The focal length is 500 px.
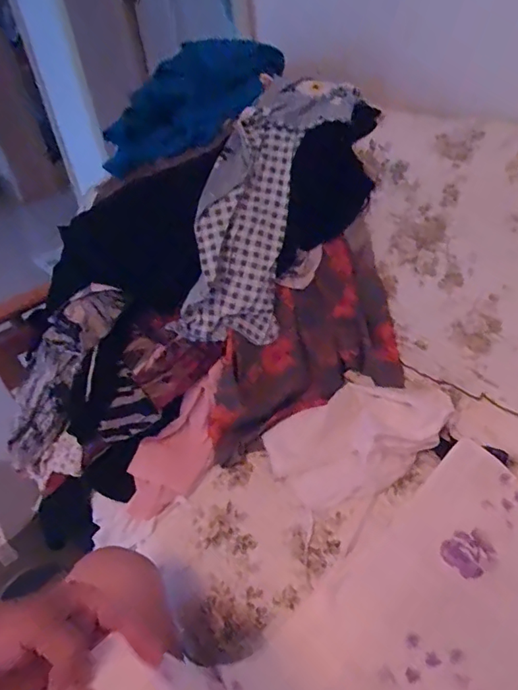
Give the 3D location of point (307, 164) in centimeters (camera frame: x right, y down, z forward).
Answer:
(8.2, -30.5, 84.7)

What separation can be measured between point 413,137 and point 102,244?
0.535 meters

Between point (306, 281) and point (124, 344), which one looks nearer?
point (124, 344)

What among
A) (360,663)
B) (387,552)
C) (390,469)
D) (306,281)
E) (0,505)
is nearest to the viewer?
(360,663)

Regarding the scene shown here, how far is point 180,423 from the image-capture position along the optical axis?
2.704 ft

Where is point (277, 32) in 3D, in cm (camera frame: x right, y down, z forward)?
(5.1, -88.0, 141.0)

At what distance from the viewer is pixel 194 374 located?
0.827 meters

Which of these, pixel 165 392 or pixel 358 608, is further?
pixel 165 392

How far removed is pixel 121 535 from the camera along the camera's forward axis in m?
0.741

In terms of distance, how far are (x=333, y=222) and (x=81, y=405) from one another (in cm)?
51.5

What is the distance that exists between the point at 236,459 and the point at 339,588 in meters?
0.250

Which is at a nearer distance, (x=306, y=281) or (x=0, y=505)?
(x=306, y=281)

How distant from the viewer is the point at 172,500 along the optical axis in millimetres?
771

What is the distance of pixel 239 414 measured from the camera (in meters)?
0.846

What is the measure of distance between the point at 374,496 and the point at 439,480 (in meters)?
0.102

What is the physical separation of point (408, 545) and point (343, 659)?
17.7 cm

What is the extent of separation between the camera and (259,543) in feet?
2.392

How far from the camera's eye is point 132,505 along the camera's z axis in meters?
0.765

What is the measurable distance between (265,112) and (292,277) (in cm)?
28.4

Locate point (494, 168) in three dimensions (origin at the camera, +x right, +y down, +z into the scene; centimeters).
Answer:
(33.7, -25.3, 71.7)

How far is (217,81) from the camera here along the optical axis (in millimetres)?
934

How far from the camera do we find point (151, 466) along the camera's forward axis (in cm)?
81.4

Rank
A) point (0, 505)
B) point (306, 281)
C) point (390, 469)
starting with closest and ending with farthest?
point (390, 469)
point (306, 281)
point (0, 505)
